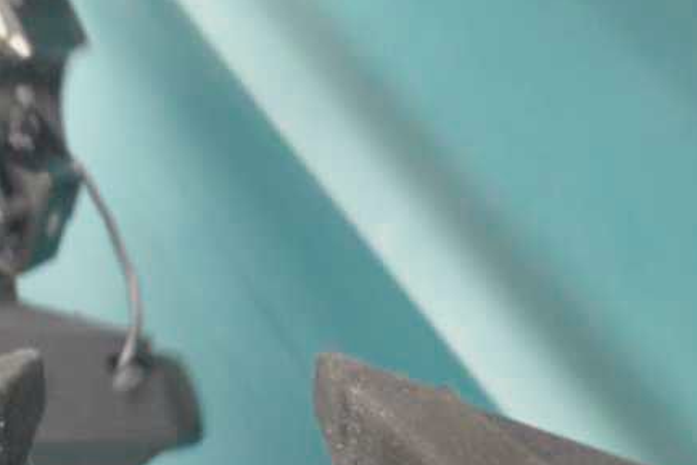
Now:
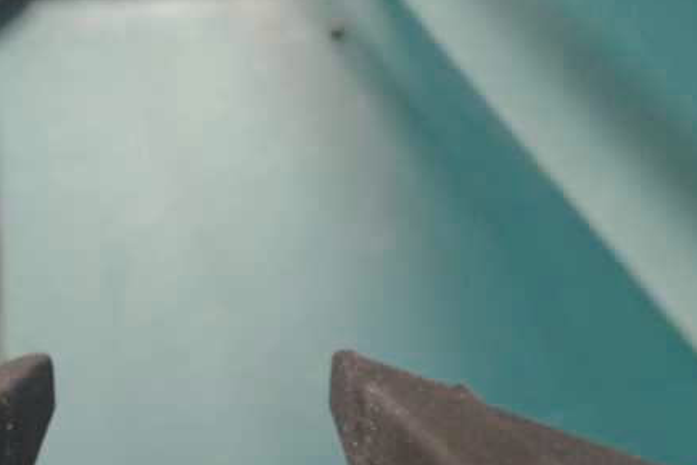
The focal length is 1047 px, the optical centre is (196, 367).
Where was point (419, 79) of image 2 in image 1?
[191, 92]
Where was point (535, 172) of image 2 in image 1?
[315, 208]
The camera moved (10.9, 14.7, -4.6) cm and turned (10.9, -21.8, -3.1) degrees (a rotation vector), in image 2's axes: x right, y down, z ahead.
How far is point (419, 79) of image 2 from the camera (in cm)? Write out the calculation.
In image 1: (191, 92)
Lens distortion: small
Corrected for the turn = (191, 92) rotated by (-10.9, 21.8, 3.1) degrees = (614, 298)
Parallax in y = 298 - 79 = 219 px
Pixels from centre = 298 - 367 = -69 px
Depth = (focal length * move down - pixels from centre * move ahead) / parallax = (1047 * 14.7 - (-69) * (-4.6)) / 219 = (15390.9 - 317.4) / 219 = 15073.5 / 219 = 68.8 cm
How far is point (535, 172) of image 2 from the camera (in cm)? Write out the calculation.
In image 1: (315, 208)
Lens distortion: small
Corrected for the turn = (315, 208) rotated by (-10.9, 21.8, 3.1) degrees = (761, 423)
Parallax in y = 423 - 172 = 251 px
Pixels from centre = 423 - 367 = 56 px
Depth = (focal length * move down - pixels from centre * move ahead) / parallax = (1047 * 14.7 - 56 * (-4.6)) / 251 = (15390.9 - (-257.6)) / 251 = 15648.5 / 251 = 62.3 cm
